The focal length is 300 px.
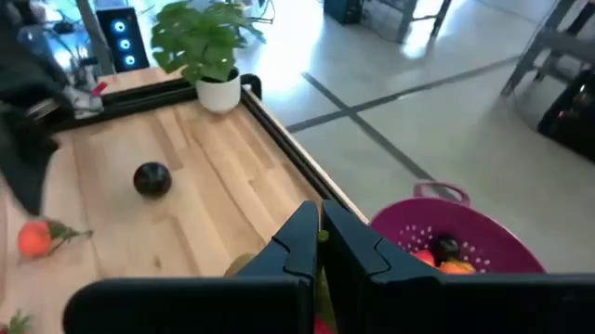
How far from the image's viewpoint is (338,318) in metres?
0.08

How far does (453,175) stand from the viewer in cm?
183.4

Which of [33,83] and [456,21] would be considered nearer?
[33,83]

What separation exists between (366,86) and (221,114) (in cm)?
203.2

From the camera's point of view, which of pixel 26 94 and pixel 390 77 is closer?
pixel 26 94

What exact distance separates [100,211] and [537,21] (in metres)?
5.22

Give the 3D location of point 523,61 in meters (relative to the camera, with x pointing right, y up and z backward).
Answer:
(1.807, 0.819, -2.382)

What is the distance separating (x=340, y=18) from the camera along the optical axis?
130.43 inches

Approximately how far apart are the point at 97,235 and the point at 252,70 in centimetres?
225.5

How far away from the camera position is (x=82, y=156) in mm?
553

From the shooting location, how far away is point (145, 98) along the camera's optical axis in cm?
66.4

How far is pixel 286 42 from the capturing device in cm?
294.4

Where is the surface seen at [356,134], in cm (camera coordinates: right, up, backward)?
(40.7, 20.8, -204.2)

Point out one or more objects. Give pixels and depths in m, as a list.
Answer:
- dark plum (152,178): 0.478 m

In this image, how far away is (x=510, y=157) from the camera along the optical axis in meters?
2.01

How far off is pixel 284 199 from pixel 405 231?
0.879 feet

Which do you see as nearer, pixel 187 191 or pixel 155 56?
pixel 187 191

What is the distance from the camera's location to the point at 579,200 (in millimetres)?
1771
